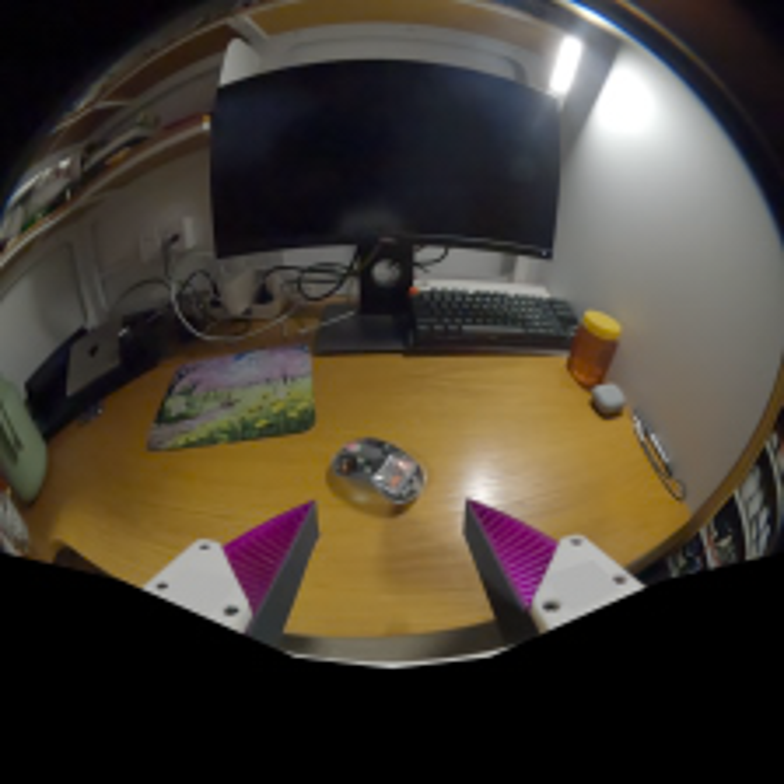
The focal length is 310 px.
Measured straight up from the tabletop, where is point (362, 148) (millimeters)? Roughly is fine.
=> 333 mm
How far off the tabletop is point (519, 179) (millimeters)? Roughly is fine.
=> 311 mm
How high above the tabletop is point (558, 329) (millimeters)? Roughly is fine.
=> 50 mm
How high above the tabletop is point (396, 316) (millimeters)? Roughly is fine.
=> 16 mm
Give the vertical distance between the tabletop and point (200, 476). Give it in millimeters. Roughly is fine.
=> 0 mm
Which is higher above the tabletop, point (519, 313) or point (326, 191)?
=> point (326, 191)
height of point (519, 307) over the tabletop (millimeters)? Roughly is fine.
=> 64 mm
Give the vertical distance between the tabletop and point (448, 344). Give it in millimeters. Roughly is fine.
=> 22 mm
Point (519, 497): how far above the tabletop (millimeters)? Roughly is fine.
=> 0 mm
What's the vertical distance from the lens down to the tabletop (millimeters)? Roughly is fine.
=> 283 mm
